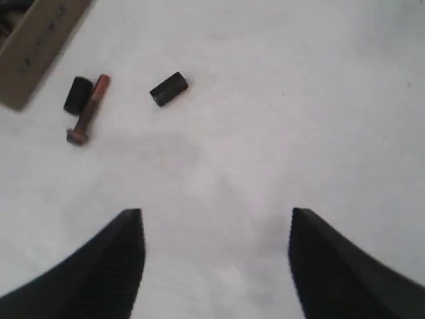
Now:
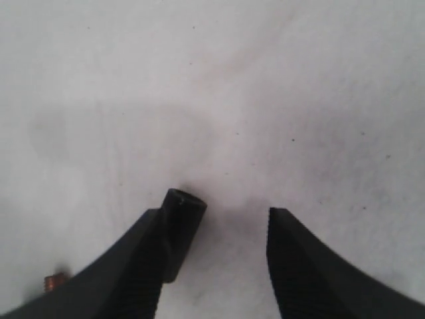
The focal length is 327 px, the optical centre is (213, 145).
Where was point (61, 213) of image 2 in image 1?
[120, 72]
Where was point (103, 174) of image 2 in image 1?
[146, 61]
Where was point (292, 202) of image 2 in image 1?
[219, 96]
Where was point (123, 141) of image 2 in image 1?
[161, 50]
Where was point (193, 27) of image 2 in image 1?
[212, 12]
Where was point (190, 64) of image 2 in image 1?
[204, 27]
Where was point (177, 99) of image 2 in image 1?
[192, 40]
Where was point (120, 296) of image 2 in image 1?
on the gripper
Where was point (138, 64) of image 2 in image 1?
[182, 20]
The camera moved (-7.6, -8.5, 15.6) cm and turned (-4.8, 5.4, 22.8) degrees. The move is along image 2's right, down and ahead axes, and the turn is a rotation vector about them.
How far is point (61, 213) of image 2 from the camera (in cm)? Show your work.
Match in image 1: (120, 72)
Lens distortion: small
Without the rotation = (120, 72) rotated by (4.8, -5.4, -22.8) degrees = (56, 91)
Parallax in y = 91 - 213 = -122 px
Pixels from centre = 91 - 145 = -54 px
Depth = (focal length * move down - pixels from centre * move ahead) / parallax = (327 * (-8.5) - (-54) * 15.6) / (-122) = (-2779.5 - (-842.4)) / (-122) = -1937.1 / (-122) = 15.9 cm
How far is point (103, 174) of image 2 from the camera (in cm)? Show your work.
Match in image 1: (146, 61)
Lens distortion: small
Without the rotation = (146, 61) rotated by (4.8, -5.4, -22.8) degrees = (77, 70)
Parallax in y = 70 - 174 = -104 px
Pixels from centre = 70 - 145 = -75 px
Depth = (focal length * move down - pixels from centre * move ahead) / parallax = (327 * (-8.5) - (-75) * 15.6) / (-104) = (-2779.5 - (-1170)) / (-104) = -1609.5 / (-104) = 15.5 cm
